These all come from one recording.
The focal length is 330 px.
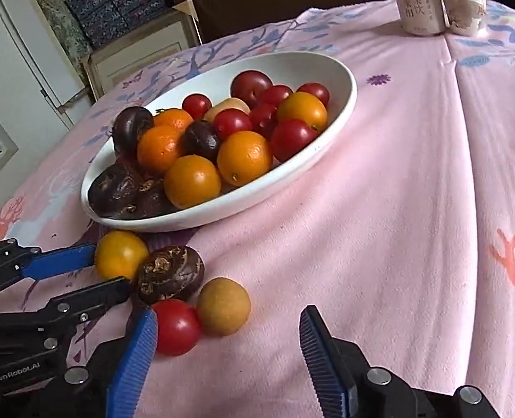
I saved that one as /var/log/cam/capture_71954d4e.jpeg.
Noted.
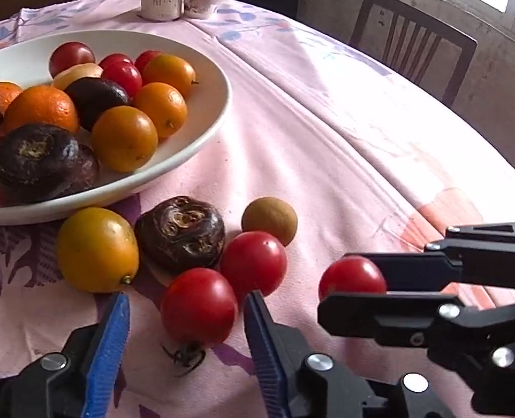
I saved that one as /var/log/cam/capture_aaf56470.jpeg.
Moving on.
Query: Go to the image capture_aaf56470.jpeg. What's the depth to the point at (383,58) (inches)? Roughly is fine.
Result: 34 inches.
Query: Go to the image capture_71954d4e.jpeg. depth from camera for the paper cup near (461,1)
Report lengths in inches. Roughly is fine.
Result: 11 inches.
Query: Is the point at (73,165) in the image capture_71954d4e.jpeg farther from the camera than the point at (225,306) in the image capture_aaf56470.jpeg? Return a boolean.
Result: True
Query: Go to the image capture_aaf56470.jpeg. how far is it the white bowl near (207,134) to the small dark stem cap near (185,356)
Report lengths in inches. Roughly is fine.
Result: 4 inches.
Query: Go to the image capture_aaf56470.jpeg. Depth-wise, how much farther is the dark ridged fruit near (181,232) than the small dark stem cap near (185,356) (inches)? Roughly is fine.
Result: 1 inch.
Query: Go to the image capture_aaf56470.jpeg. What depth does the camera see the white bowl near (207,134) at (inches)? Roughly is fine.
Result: 7 inches.
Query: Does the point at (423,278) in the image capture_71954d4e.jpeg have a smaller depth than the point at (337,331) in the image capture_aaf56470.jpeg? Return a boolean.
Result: False
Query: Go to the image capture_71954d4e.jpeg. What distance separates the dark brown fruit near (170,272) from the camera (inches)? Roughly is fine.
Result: 7 inches.
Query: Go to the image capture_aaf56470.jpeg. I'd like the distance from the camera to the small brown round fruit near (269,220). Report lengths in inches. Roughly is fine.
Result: 6 inches.
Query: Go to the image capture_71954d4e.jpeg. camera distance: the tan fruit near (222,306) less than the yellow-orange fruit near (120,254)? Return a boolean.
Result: True
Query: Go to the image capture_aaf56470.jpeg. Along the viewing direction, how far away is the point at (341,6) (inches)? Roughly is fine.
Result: 53 inches.
